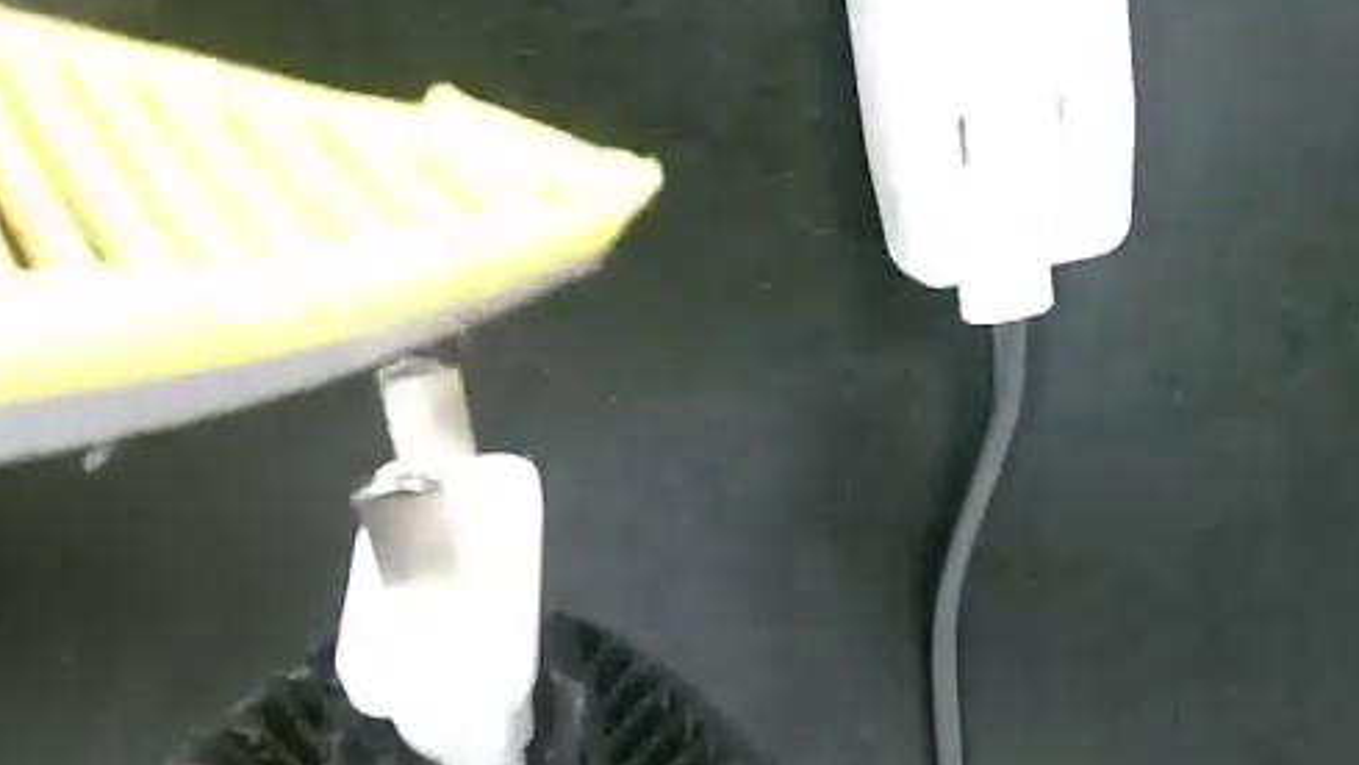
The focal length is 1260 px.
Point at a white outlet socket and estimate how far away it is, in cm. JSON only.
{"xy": [988, 62], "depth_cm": 15.5}
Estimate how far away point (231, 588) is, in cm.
20.6
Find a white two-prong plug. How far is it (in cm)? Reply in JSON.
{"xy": [439, 597], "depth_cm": 11.5}
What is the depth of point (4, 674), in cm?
21.2
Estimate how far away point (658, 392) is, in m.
0.193
